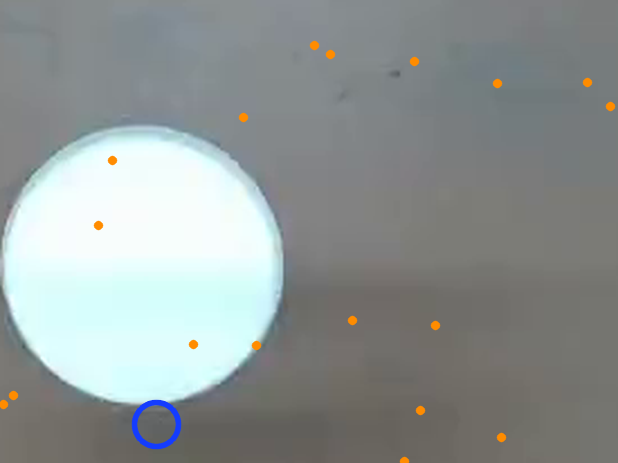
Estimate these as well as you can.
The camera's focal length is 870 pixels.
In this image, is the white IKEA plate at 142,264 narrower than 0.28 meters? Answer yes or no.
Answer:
yes
